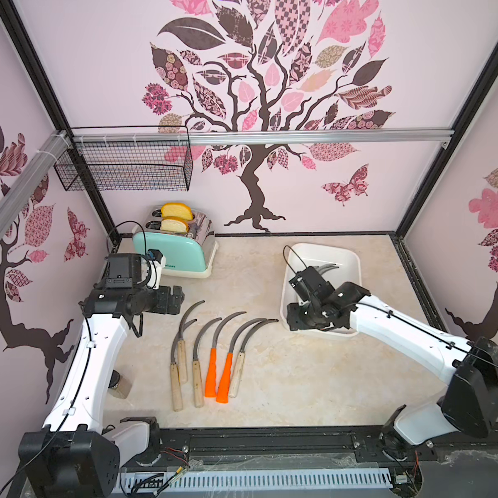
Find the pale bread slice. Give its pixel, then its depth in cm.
(173, 224), 99.7 cm
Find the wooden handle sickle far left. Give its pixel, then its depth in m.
(177, 393), 0.831 m
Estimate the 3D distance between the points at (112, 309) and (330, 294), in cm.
41.1
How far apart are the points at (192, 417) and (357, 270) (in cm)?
69.5
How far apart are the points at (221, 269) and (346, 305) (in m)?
0.639
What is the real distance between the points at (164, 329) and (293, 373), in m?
0.426
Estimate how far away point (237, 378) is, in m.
0.852
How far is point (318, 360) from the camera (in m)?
0.909
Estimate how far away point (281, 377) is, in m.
0.872
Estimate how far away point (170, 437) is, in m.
0.762
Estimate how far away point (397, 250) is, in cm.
120.1
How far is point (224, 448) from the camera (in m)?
0.766
